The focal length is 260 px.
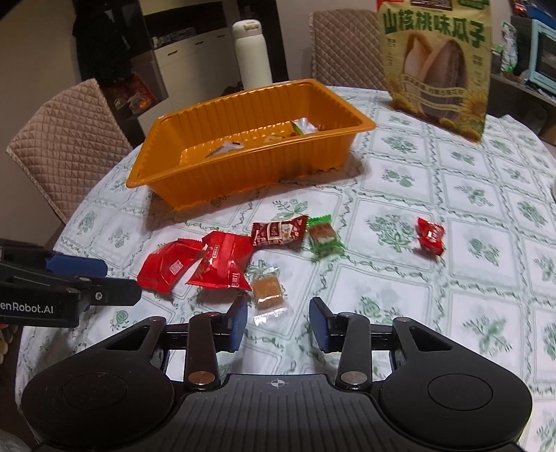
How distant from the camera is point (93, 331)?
20.0 cm

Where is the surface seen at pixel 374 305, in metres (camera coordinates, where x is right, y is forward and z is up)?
(0.074, 0.185, -0.050)

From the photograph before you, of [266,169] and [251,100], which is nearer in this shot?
[266,169]

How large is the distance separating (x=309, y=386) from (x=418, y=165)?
1.043ft

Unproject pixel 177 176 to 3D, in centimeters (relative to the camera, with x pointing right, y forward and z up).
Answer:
(-10.1, 24.4, 6.5)

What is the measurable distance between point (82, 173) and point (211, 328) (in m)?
0.989

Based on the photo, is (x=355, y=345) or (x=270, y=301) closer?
(x=355, y=345)

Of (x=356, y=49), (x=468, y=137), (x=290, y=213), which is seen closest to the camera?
(x=290, y=213)

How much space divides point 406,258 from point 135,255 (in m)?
0.275

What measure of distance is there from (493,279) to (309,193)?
0.687 feet

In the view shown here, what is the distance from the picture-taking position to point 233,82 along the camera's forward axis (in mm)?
2617

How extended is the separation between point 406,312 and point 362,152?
0.222 m

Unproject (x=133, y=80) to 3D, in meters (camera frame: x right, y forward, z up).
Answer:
(-1.232, 1.665, 1.367)

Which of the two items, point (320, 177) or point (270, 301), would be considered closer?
point (270, 301)

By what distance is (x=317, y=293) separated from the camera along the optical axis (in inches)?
7.89

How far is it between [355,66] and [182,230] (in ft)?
3.417

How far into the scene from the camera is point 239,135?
395mm

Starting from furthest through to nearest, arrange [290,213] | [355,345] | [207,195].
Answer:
[207,195], [290,213], [355,345]

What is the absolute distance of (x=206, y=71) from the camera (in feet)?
7.146

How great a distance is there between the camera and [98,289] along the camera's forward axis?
12.3 cm

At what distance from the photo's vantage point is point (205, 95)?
2.303 m

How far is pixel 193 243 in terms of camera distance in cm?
23.7

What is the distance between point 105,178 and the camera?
398 mm
